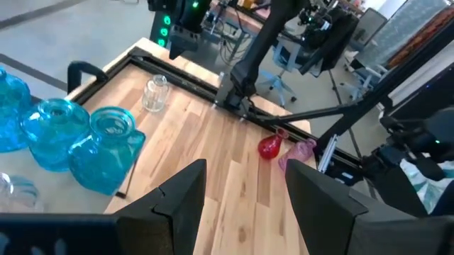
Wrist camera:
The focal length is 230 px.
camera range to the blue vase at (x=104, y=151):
254 mm
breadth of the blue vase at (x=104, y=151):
61 mm
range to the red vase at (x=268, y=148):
713 mm
